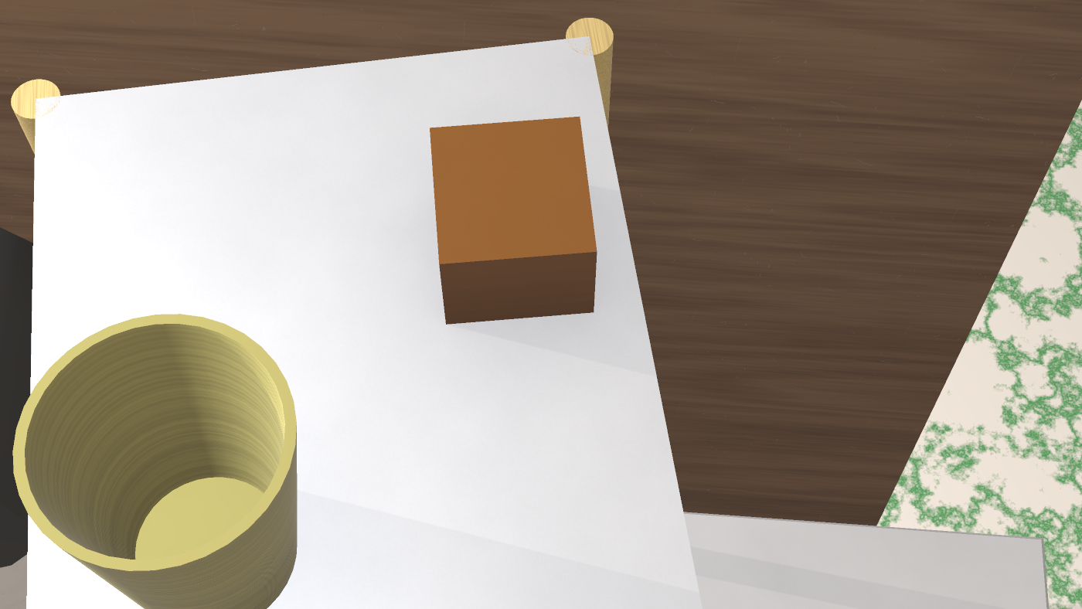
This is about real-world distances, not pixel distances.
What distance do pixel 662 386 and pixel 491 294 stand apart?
92.8 centimetres

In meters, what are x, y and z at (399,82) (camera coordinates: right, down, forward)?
(-0.050, -0.079, 0.572)

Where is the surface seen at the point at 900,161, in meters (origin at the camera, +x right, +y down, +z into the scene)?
(0.247, -0.098, 1.102)

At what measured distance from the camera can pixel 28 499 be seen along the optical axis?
40.5cm

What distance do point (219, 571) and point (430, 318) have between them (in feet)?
0.445

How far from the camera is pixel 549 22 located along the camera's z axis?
3.291ft

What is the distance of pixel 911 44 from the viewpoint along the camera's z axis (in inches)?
39.12

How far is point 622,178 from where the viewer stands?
1.146 m

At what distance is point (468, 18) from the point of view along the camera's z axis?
1005 millimetres

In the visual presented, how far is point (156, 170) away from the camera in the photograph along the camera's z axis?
553 millimetres

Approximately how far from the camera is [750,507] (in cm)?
165.0

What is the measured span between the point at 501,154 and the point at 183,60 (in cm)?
61.1

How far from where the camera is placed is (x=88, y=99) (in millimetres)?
568

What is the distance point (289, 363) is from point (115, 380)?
0.272 ft

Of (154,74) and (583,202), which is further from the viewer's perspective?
(154,74)

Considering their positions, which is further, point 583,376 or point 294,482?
point 583,376

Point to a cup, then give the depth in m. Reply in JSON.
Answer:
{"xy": [166, 463], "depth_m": 0.480}

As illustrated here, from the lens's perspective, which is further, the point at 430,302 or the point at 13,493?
the point at 13,493
